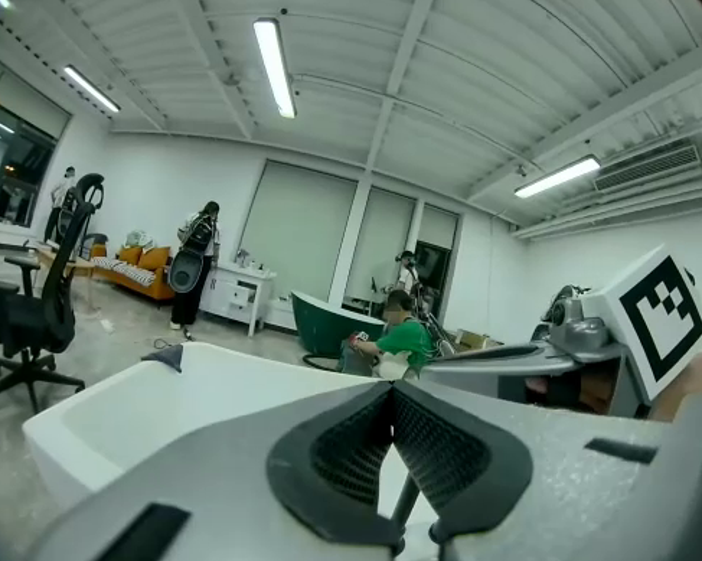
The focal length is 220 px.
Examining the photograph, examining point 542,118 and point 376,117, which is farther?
point 376,117

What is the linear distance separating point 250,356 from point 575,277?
4.099 m

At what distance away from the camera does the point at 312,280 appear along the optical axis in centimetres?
339.8

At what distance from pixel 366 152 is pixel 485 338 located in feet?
10.263

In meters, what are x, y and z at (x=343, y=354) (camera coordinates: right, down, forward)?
(-0.084, 0.744, 2.155)

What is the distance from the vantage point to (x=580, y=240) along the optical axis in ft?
7.331

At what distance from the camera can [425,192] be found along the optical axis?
11.136 feet

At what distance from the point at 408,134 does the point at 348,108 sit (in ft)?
2.684

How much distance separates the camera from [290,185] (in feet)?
10.997

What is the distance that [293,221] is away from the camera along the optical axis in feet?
11.040

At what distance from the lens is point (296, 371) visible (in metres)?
0.881

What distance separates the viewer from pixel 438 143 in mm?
2330

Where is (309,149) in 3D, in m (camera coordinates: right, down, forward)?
(-0.690, -1.998, 3.049)

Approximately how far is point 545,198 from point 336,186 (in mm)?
3374

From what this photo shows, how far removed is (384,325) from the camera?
274.0cm

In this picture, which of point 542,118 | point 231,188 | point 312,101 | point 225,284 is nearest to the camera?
point 542,118

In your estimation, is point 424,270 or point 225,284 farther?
point 424,270

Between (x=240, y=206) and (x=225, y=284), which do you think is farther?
(x=240, y=206)

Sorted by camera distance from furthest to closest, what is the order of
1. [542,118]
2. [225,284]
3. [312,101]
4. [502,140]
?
[225,284], [312,101], [502,140], [542,118]

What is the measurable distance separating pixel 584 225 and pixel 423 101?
3014 millimetres

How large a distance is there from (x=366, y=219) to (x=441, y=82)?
2.210m

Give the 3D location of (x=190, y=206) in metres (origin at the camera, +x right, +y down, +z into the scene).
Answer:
(-2.663, -1.171, 3.160)

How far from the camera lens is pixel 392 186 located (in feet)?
11.074
